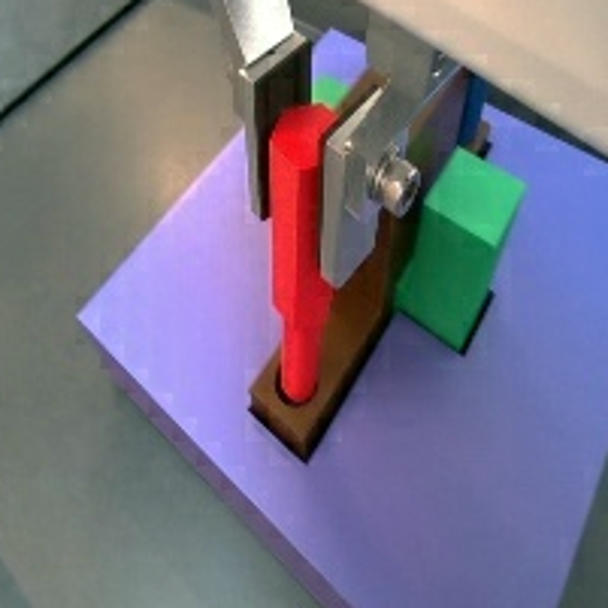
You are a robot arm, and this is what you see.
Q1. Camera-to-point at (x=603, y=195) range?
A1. About 258 mm

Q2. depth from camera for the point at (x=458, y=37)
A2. About 73 mm

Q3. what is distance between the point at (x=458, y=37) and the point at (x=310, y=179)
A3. About 66 mm

